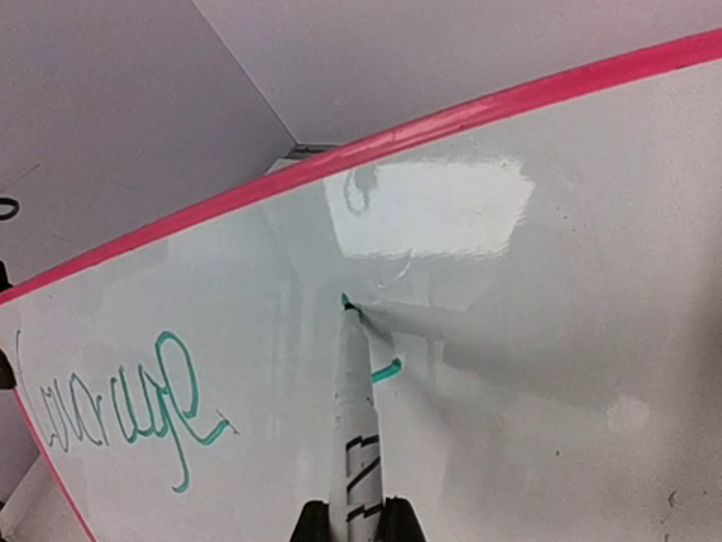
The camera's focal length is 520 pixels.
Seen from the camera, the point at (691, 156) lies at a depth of 94 millimeters.
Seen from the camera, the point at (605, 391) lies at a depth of 118 millimeters.
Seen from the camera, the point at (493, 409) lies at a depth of 132 millimeters.
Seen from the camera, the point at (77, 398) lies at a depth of 215 millimeters.
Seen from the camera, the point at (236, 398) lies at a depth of 167 millimeters.
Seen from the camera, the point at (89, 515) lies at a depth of 256 millimeters.
